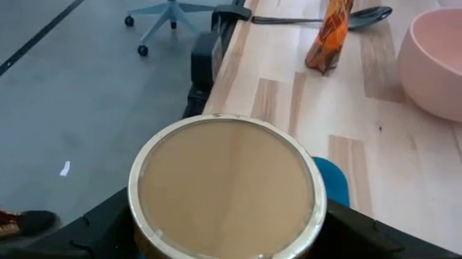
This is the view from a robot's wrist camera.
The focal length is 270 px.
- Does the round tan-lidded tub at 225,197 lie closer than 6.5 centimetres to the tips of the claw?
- Yes
